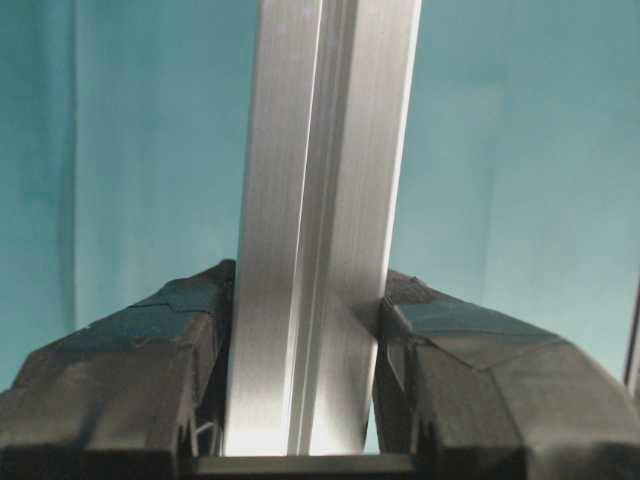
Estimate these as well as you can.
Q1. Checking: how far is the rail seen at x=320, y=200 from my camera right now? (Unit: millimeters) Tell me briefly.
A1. From the lens, the rail seen at x=320, y=200 is about 118 mm away.

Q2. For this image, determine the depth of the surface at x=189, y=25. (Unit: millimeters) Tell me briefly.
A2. The estimated depth of the surface at x=189, y=25 from the camera is 477 mm.

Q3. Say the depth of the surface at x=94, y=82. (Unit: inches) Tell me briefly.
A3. The camera sees the surface at x=94, y=82 at a depth of 19.0 in.

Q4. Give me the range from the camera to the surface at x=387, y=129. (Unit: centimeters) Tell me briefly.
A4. The camera sees the surface at x=387, y=129 at a depth of 11.6 cm.

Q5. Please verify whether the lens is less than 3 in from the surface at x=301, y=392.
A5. No.

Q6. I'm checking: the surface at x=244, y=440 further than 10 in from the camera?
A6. No.

